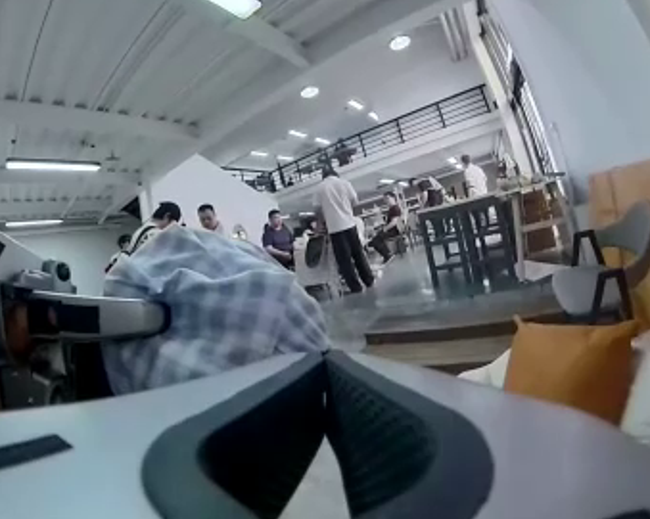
Out of the point at (265, 31) and the cloth at (198, 303), closest to the camera is the cloth at (198, 303).
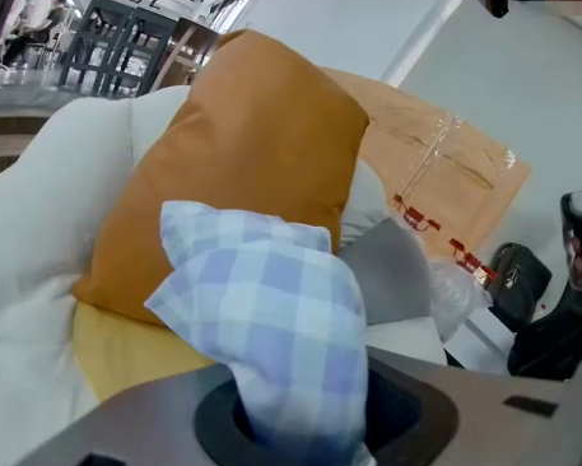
Out of the point at (350, 232) and the point at (410, 213), closest to the camera is the point at (350, 232).
